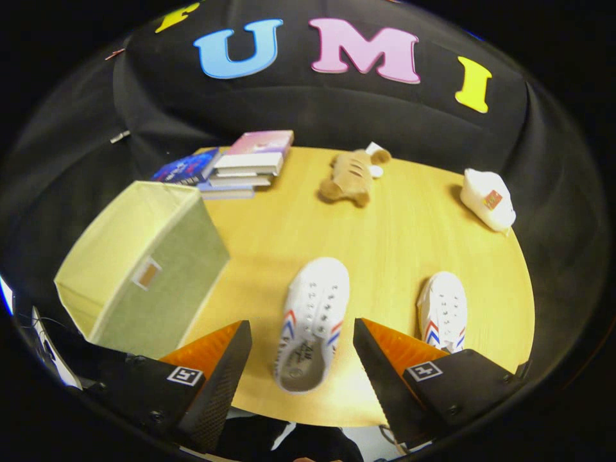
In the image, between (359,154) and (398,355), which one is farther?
(359,154)

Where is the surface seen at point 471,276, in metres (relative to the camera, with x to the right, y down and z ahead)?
(0.330, 0.101, 0.321)

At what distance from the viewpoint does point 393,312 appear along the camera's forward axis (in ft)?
0.956

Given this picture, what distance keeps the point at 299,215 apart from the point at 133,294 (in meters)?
0.367

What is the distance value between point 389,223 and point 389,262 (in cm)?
11.5

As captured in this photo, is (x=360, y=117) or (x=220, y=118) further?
(x=220, y=118)

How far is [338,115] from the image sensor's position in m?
0.614

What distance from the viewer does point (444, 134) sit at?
56.5 centimetres

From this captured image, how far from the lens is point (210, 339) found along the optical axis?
0.339 feet

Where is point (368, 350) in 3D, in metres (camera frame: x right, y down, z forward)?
(0.037, 0.080, 0.102)

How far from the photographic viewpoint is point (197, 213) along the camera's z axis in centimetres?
27.0

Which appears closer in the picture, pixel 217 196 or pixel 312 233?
pixel 312 233

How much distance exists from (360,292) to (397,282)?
70mm

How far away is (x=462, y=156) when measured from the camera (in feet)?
2.000

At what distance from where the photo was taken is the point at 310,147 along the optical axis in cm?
74.5

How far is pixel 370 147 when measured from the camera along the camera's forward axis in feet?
1.843

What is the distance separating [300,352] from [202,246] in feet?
0.727
